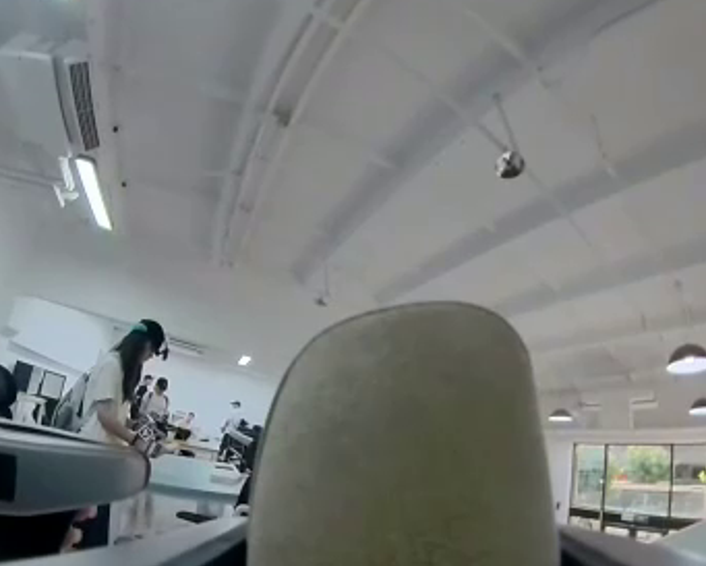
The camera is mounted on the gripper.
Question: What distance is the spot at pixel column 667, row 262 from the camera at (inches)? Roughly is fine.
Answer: 109 inches

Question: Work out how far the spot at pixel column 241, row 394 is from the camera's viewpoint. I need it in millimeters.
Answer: 4626 millimeters

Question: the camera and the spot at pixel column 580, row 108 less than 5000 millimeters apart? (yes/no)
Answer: Yes

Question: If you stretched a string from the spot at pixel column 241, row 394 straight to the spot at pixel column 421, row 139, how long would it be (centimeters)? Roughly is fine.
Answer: 424 centimeters

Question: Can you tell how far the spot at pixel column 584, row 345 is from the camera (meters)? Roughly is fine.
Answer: 4.30 meters

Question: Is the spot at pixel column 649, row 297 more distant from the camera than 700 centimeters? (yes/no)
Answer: No

